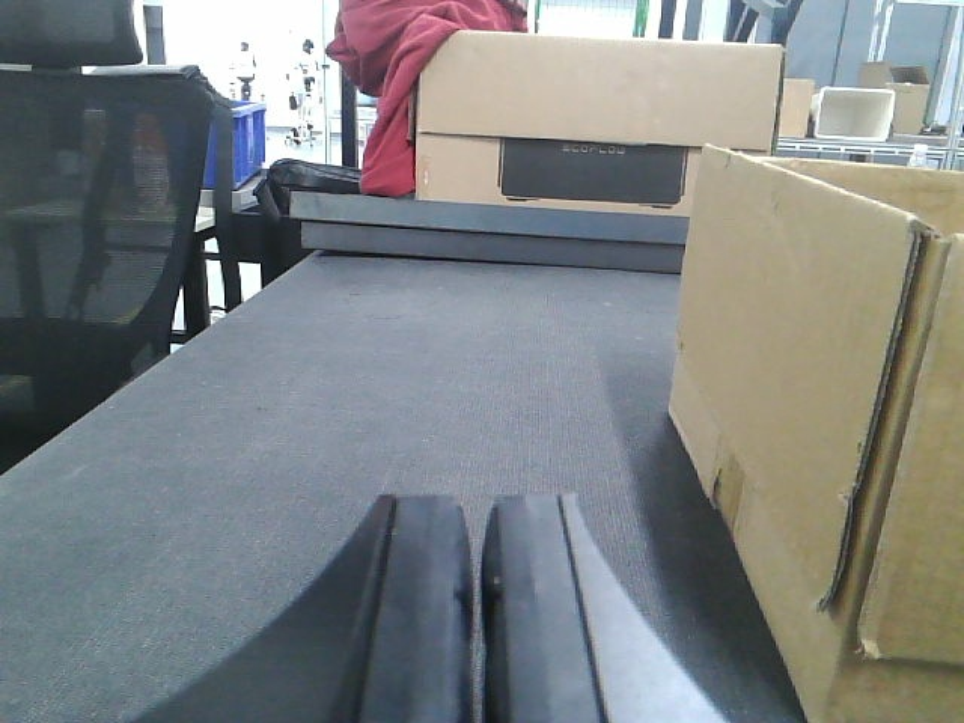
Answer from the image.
Along whichever side is longest, how long is the carton at column 583, row 124?
(A) 71.7 cm (B) 45.2 cm (C) 113.7 cm
(B)

Judging by the image, how wide do you think the carton at column 583, row 124 is?
(A) 20.9 cm (B) 30.2 cm (C) 43.6 cm
(A)

What is the distance between the camera and the carton at column 583, row 124?
(A) 52.6 cm (B) 95.0 cm
(B)

